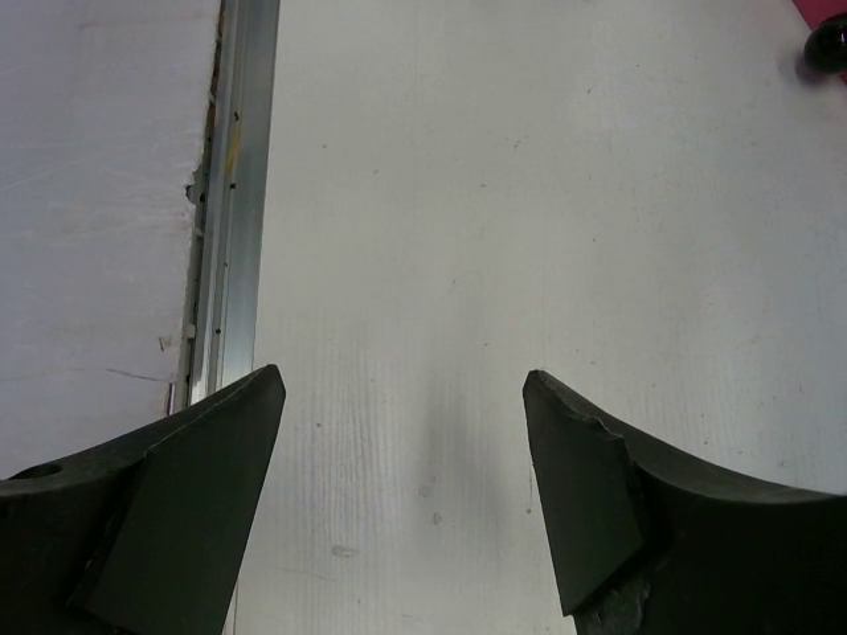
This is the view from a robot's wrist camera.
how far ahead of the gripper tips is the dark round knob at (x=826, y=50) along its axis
About 211 millimetres.
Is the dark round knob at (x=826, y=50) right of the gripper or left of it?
Right.
